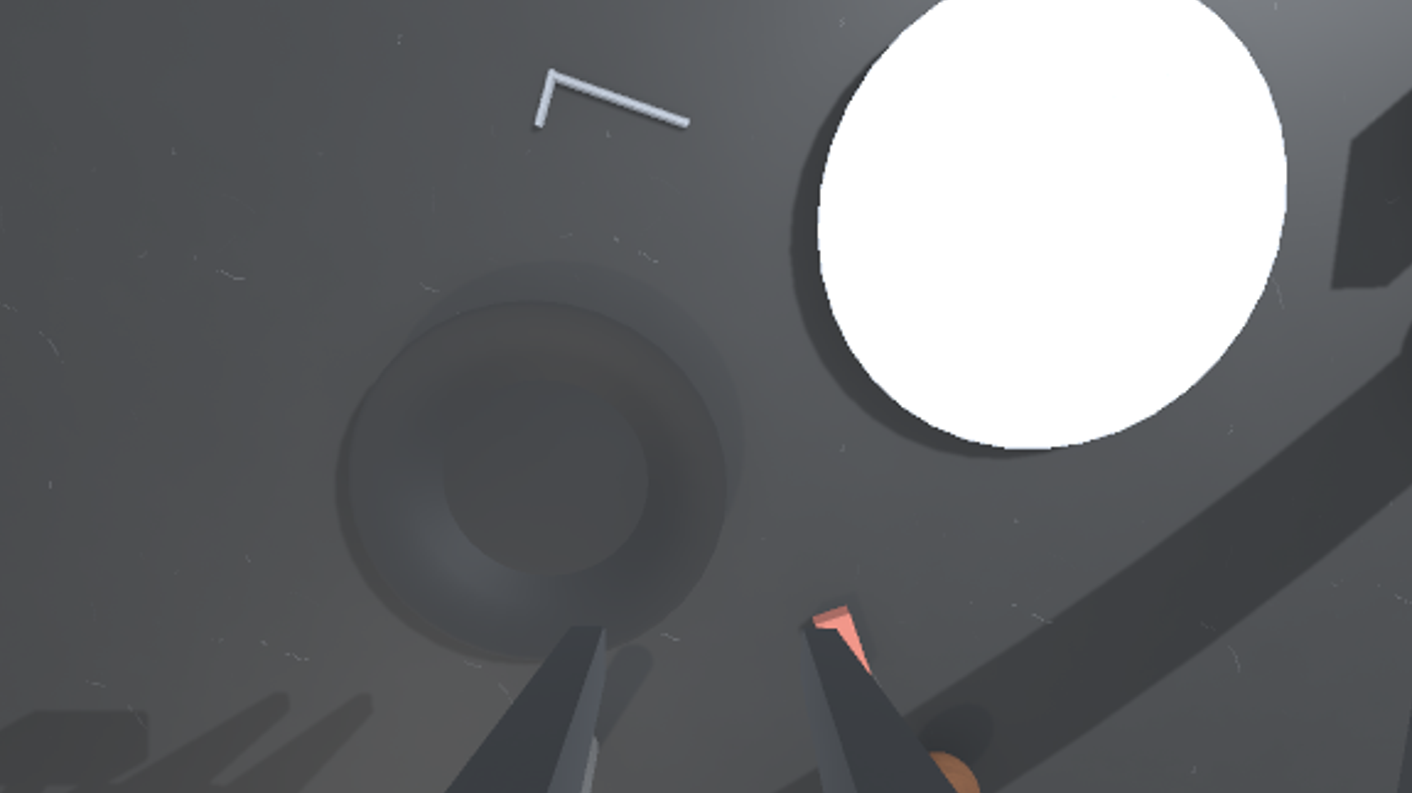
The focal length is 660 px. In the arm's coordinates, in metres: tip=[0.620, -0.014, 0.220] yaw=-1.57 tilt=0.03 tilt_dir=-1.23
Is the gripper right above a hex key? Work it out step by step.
Hex key: pixel (600, 94)
Spot straight below the gripper: (694, 412)
Offset right in the image ≈ -0.045 m
Offset up in the image ≈ 0.151 m
Image right, in the arm's axes = (cos(yaw), sin(yaw)) = (cos(-1.57), sin(-1.57)) = (0.001, -1.000)
Image up, in the arm's axes = (-sin(yaw), cos(yaw)) = (1.000, 0.001)
Move = offset right · image right + offset up · image up = -0.045 · (0.001, -1.000) + 0.151 · (1.000, 0.001) = (0.151, 0.045) m
New position = tip + move = (0.620, -0.014) + (0.151, 0.045) = (0.771, 0.031) m
Length of the move = √(0.151² + 0.045²) = 0.158 m
Lined up (within 0.02 m)? 0.158 ≥ 0.02, so no
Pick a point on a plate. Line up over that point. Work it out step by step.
Plate: pixel (1052, 205)
Spot straight below the gripper: (694, 412)
Offset right in the image ≈ 0.177 m
Offset up in the image ≈ 0.102 m
Image right, in the arm's axes = (cos(yaw), sin(yaw)) = (cos(-1.57), sin(-1.57)) = (0.001, -1.000)
Image up, in the arm's axes = (-sin(yaw), cos(yaw)) = (1.000, 0.001)
Move = offset right · image right + offset up · image up = 0.177 · (0.001, -1.000) + 0.102 · (1.000, 0.001) = (0.102, -0.177) m
New position = tip + move = (0.620, -0.014) + (0.102, -0.177) = (0.722, -0.191) m
Length of the move = √(0.102² + (-0.177)²) = 0.204 m
Lined up to begin with (within 0.02 m)? 0.204 ≥ 0.02, so no
